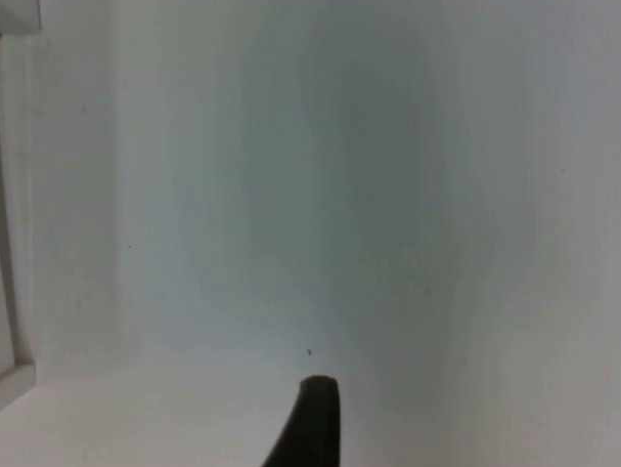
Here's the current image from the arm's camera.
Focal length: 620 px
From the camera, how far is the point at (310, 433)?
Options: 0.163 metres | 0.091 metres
0.091 metres
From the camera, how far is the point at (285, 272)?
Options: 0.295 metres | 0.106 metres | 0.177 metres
0.295 metres
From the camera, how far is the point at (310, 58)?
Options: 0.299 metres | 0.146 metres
0.299 metres
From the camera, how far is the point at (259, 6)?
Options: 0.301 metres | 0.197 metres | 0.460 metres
0.301 metres
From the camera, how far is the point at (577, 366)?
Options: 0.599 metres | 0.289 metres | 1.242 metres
0.289 metres
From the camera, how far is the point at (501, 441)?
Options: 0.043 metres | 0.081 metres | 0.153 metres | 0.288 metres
0.288 metres
